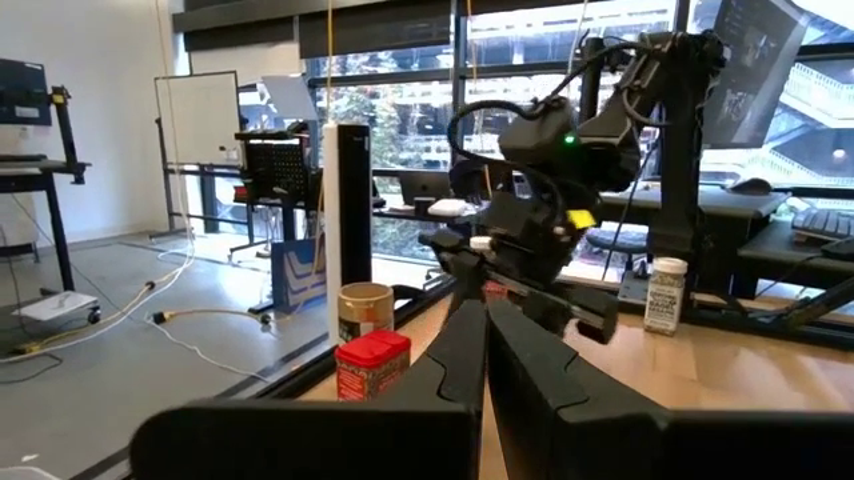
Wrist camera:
[request] 0.4 m forward along the gripper axis — would that still leave it short of the red spice tin @ (x=371, y=359)?
(A) Yes
(B) No
[reply] (B) No
[request] Determine the left-right offset of the red spice tin @ (x=371, y=359) from the fingertips.
(A) right by 0.063 m
(B) left by 0.063 m
[reply] (B) left by 0.063 m
